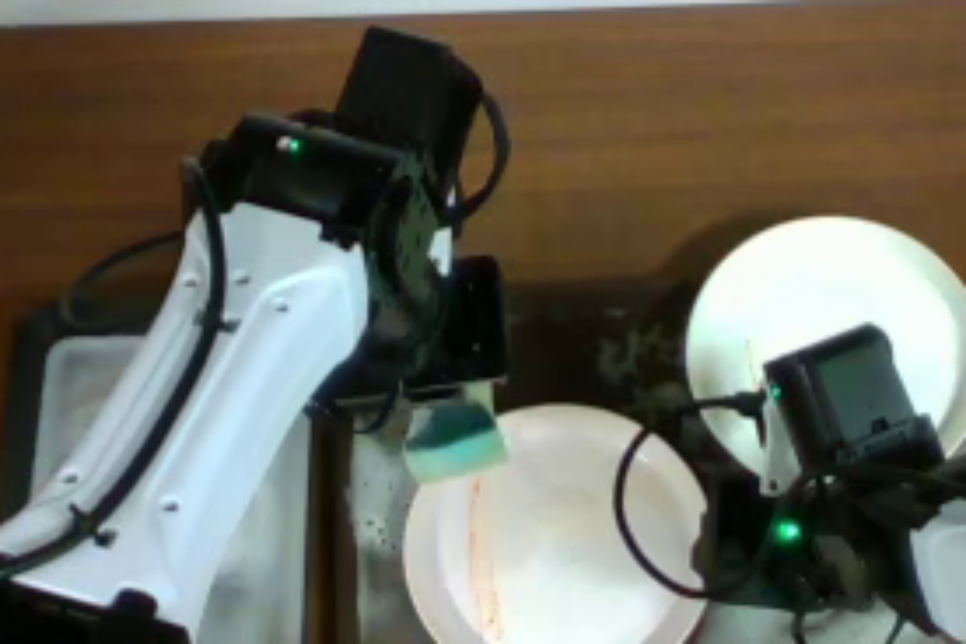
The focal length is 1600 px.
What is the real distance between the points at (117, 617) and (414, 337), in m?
0.284
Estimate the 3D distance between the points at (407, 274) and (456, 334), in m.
0.138
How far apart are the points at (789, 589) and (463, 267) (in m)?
0.239
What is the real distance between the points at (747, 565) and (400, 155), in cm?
32.1
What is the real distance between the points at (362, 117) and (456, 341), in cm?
13.9
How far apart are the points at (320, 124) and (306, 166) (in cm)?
7.7
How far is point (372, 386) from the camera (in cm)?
78.1
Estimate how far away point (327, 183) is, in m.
0.603
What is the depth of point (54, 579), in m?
0.492
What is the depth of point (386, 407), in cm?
80.2
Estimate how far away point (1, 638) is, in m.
0.523
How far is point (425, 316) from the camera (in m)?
0.731
